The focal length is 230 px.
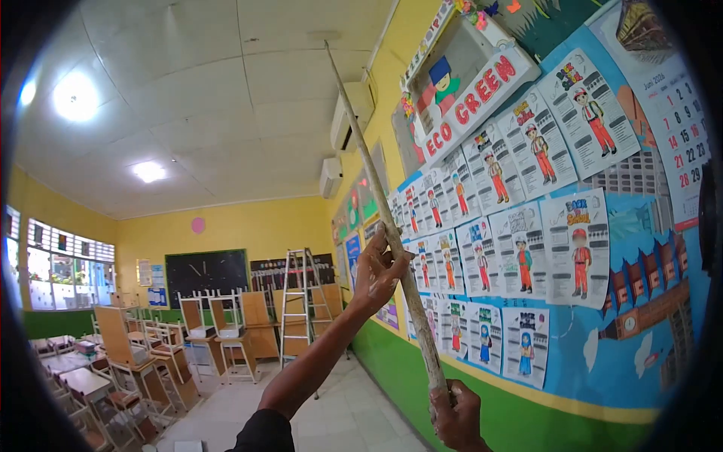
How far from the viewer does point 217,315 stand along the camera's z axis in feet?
10.44

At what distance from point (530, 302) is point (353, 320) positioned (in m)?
0.61

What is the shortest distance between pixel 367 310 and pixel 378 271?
0.207ft

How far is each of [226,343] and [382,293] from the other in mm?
4220

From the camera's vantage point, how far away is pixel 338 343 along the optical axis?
1.064ft

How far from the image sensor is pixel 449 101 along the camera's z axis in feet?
2.89

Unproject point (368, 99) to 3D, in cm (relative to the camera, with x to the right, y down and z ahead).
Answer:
(3.2, -99.9, 176.0)

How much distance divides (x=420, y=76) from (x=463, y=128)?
1.849 feet

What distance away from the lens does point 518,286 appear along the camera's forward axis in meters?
0.62

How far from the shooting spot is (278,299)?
458.6 centimetres

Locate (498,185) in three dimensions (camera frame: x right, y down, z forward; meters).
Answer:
(0.454, -0.115, 0.685)

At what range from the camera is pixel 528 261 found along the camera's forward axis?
0.58m

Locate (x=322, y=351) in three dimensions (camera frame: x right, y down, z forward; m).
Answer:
(-0.064, 0.202, 0.309)

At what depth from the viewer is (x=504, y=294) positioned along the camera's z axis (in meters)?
0.67

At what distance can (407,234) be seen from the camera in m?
1.38

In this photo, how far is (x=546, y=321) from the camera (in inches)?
19.16
